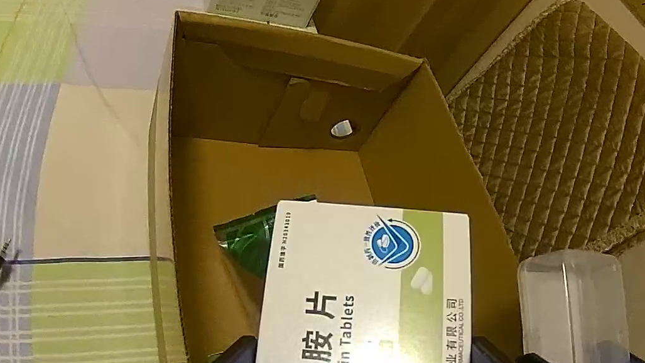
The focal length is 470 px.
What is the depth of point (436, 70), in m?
0.942
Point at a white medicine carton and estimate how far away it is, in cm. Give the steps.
Location: (365, 335)
Edge pixels: (259, 342), (470, 347)
Span in the image = √((470 − 259)² + (347 − 342)²) = 211 px
Actual span ≈ 6.7 cm
Depth = focal length × actual span / span in the image = 470 × 6.7 / 211 = 14.9 cm
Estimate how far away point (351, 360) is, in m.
0.142
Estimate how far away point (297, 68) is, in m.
0.345
